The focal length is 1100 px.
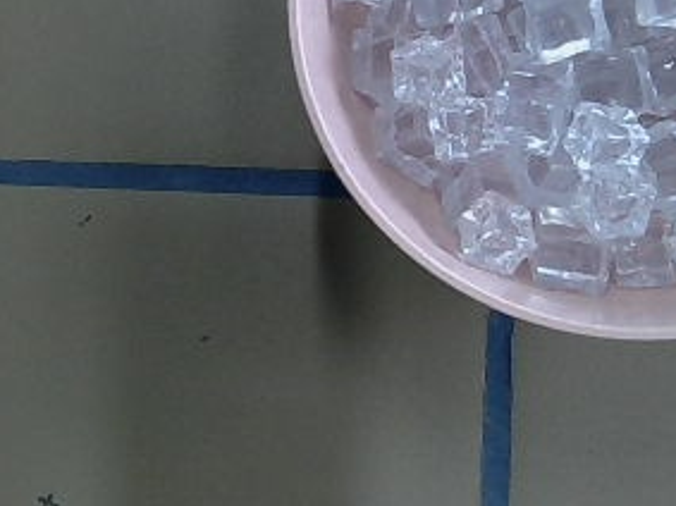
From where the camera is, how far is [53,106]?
43.1 centimetres

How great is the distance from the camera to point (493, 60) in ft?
1.173

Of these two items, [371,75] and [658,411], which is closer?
[371,75]

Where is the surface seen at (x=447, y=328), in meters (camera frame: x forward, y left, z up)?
(0.417, -0.041, -0.028)

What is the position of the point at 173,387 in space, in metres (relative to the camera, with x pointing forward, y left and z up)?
(0.424, 0.063, -0.051)

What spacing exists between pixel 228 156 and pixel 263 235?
0.034 metres

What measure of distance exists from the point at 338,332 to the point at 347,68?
0.106 meters

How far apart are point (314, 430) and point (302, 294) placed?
0.051 metres

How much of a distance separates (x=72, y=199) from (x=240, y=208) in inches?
2.60

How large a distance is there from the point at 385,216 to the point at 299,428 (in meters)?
0.126

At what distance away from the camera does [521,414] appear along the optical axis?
0.413 m

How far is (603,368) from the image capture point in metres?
0.411

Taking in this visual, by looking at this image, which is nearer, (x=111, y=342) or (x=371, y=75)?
(x=371, y=75)

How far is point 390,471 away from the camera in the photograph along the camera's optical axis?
0.416m

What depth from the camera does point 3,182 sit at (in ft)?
1.418

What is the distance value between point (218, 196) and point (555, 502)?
0.168 metres

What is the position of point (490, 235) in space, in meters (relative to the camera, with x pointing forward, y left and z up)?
(0.358, -0.049, 0.006)

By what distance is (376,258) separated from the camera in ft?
1.376

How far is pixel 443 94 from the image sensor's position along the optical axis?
36.1 centimetres

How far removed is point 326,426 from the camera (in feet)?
1.375

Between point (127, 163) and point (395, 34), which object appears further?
point (127, 163)
